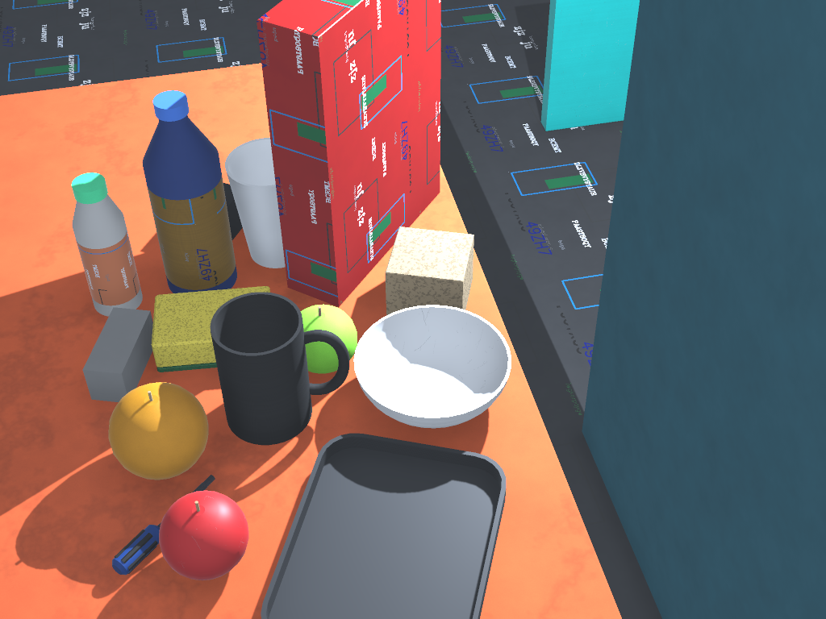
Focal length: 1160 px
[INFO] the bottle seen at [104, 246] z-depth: 107.0 cm
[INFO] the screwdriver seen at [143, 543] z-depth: 91.6 cm
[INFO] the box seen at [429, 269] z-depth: 108.6 cm
